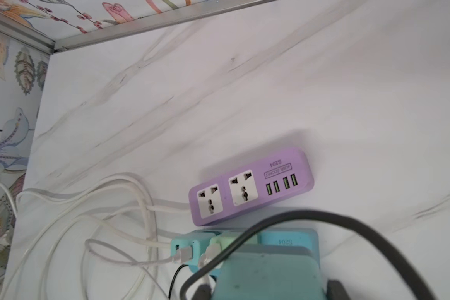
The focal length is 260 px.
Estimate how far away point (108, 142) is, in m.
0.473
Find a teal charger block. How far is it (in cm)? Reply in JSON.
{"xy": [269, 292], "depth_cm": 8.7}
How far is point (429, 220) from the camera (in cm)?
25.7
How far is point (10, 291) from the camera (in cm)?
52.3
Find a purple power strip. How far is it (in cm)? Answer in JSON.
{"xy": [277, 177], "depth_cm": 29.7}
